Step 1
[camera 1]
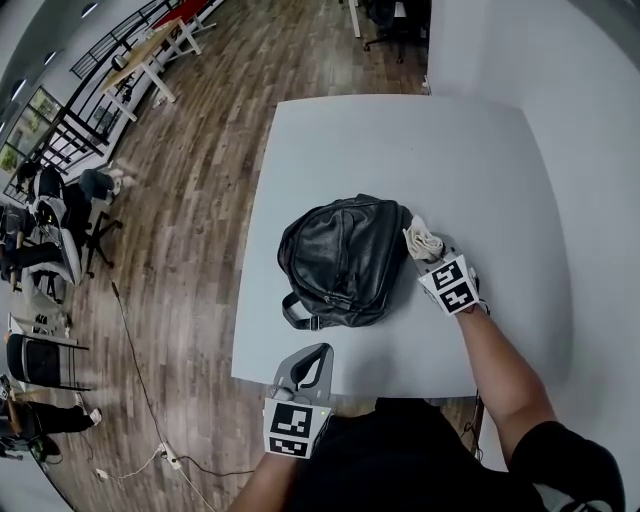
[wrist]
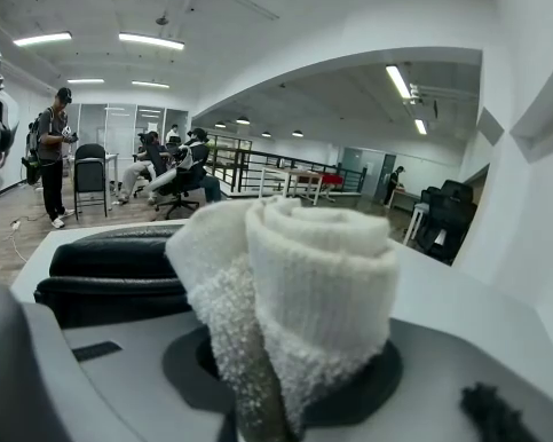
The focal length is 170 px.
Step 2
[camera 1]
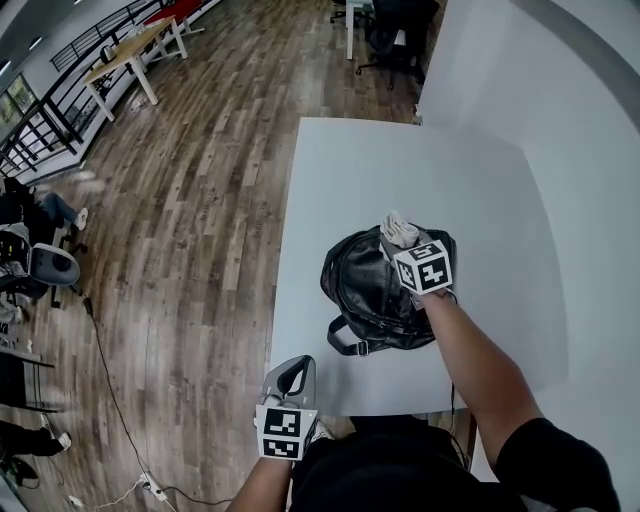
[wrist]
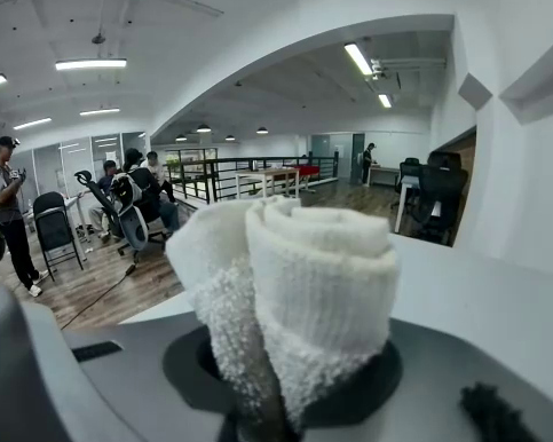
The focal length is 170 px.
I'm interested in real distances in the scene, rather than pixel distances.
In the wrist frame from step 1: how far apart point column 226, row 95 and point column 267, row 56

5.3 feet

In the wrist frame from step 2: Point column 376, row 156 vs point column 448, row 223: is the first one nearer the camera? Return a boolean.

false

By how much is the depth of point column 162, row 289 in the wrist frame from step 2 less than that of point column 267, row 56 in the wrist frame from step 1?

2.8 feet

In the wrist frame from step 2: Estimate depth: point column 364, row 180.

17.7 feet

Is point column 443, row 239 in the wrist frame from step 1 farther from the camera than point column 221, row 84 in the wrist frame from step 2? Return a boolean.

false

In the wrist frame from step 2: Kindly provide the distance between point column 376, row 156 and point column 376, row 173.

2.1 feet

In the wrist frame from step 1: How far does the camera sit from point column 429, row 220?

4.9 feet

